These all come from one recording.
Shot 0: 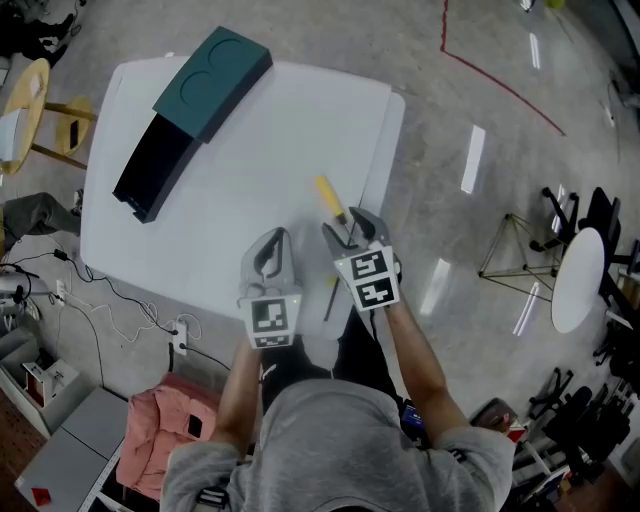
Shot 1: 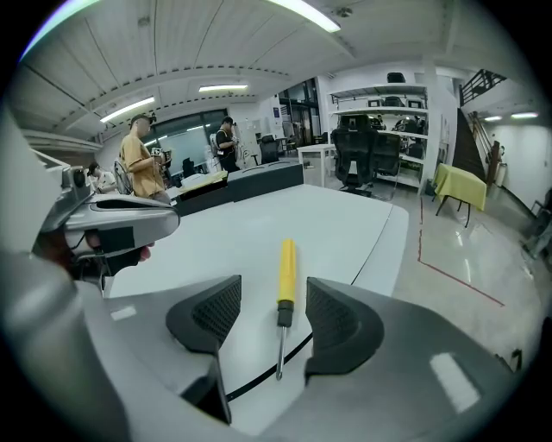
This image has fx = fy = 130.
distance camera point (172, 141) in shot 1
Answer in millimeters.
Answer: 3319 mm.
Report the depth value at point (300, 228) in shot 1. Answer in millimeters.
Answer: 245 mm.
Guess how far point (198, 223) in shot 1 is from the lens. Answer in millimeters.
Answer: 328 mm.
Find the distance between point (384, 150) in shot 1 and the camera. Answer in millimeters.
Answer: 1430 mm.
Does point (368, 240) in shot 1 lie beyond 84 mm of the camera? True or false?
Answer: True.
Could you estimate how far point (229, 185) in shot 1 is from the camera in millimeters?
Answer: 367 mm.
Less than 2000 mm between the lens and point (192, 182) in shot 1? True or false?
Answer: True.
